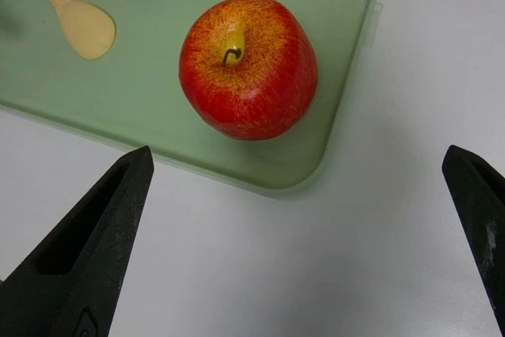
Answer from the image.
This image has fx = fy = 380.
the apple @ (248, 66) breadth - 2.8 inches
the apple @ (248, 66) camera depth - 7.6 inches
